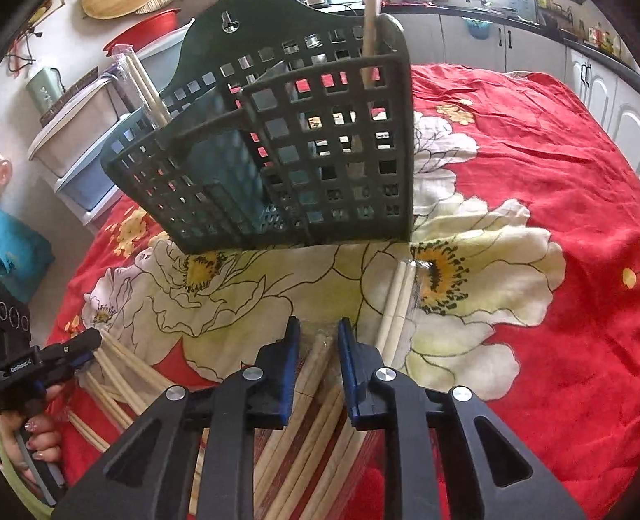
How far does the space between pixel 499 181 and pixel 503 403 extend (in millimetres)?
143

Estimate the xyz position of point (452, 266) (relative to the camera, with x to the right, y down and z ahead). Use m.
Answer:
(0.069, 0.003, 0.119)

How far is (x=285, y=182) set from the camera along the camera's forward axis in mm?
118

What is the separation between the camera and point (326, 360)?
0.115m

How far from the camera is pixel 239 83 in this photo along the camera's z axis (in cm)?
13.1

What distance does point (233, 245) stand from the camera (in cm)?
16.1

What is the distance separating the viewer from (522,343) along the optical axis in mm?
87

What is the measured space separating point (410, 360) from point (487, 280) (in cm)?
5.8

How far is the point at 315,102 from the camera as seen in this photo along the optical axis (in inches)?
3.20

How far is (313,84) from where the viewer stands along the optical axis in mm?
75

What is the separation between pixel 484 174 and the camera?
0.148 m

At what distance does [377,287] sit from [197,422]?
0.102 metres

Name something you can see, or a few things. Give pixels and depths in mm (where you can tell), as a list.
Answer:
- red cloth [527, 166]
- holder [280, 166]: 109 mm

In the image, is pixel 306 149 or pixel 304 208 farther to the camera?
pixel 304 208

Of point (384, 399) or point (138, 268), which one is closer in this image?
point (384, 399)

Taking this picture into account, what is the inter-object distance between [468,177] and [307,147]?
12.3 cm

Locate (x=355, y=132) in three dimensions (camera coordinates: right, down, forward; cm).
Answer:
(1.4, -5.0, 9.0)

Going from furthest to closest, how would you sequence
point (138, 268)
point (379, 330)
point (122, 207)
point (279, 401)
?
point (122, 207) > point (138, 268) > point (379, 330) > point (279, 401)
